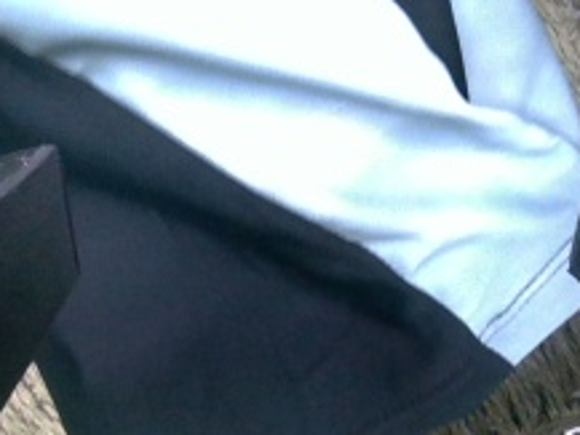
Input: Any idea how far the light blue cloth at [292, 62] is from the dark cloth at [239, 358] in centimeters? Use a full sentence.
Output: The distance of the light blue cloth at [292, 62] from the dark cloth at [239, 358] is about 9.4 centimeters.
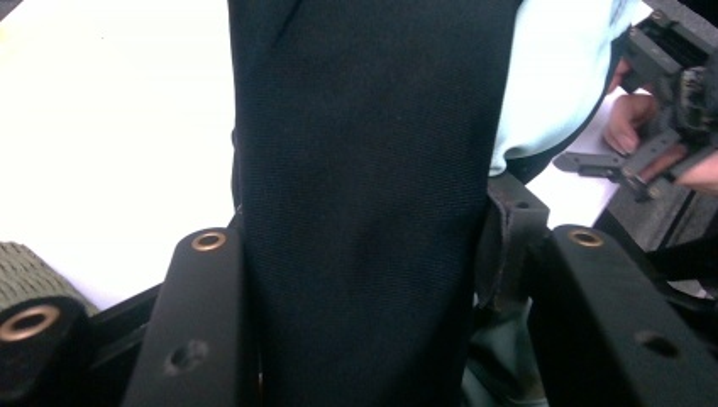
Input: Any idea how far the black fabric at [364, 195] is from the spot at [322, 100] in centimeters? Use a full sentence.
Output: The distance of the black fabric at [364, 195] from the spot at [322, 100] is about 2.1 centimeters.
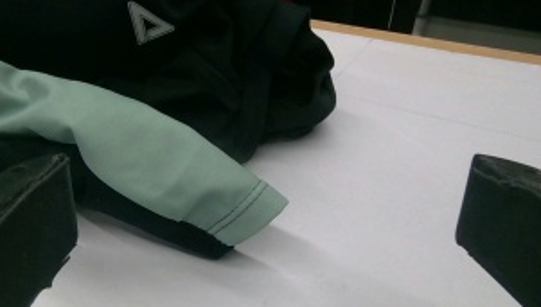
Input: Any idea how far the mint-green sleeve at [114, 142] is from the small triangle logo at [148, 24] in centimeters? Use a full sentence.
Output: The distance of the mint-green sleeve at [114, 142] from the small triangle logo at [148, 24] is about 7.4 centimeters.
